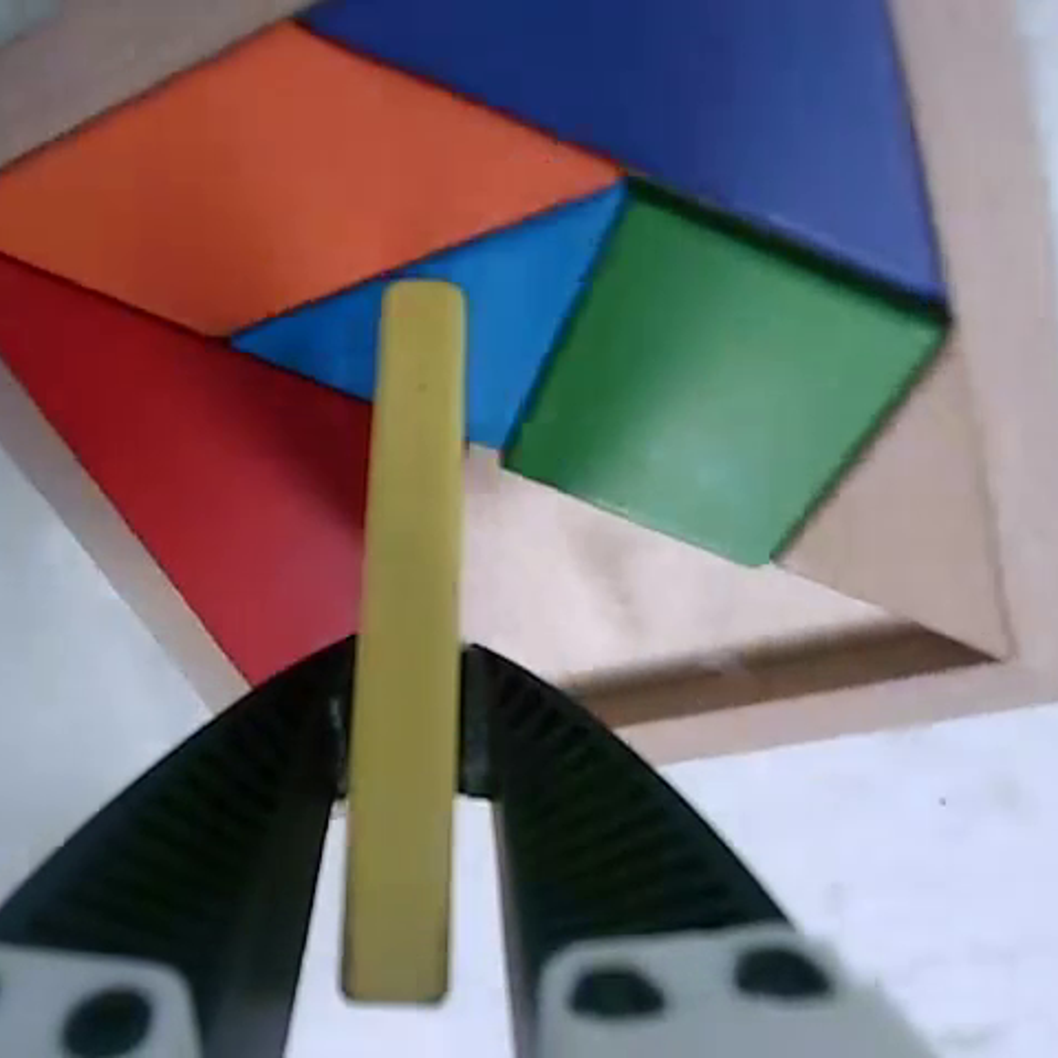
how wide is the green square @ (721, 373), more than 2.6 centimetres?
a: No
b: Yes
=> b
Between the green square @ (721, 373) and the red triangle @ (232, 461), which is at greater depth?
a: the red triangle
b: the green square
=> a
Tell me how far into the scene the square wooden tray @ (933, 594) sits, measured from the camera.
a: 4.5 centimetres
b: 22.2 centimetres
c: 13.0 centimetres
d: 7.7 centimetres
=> c
